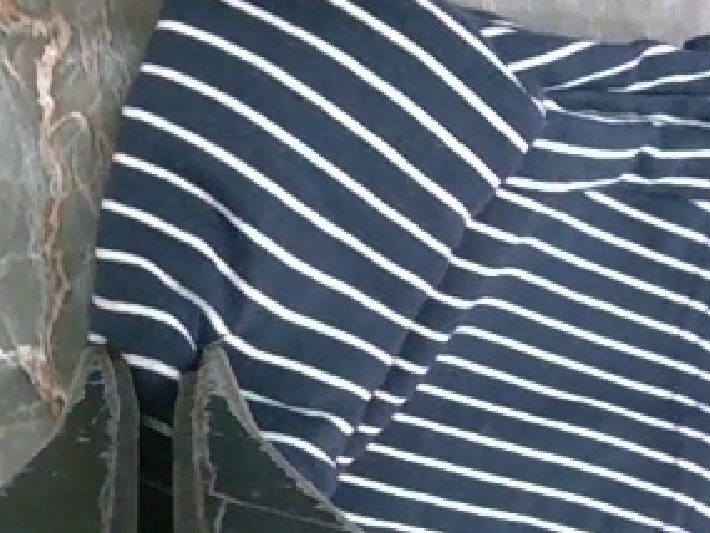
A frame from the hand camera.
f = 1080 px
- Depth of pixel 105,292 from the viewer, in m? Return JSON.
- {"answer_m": 0.153}
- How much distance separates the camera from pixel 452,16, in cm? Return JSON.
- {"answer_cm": 18.2}
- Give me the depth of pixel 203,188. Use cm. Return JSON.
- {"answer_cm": 16.2}
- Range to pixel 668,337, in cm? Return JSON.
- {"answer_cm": 24.5}
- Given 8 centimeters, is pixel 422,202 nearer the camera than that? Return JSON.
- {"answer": false}
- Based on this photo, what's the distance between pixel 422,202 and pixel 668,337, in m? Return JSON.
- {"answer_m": 0.085}
